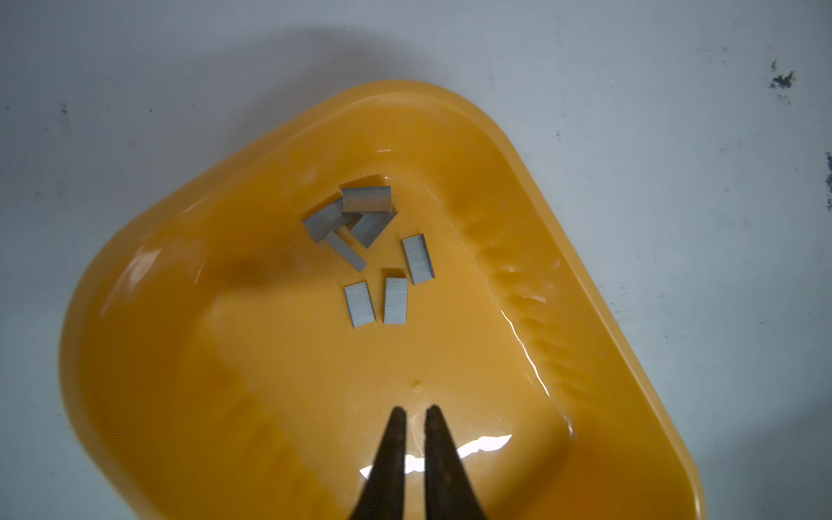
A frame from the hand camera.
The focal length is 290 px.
Input: How far forward, along the gripper's axis, is the staples at pixel (359,310) from the tips of the jaws?
Output: 2.7in
Input: The gripper must shift which way to line up with the staples at pixel (359,310), left or right?
Output: Left
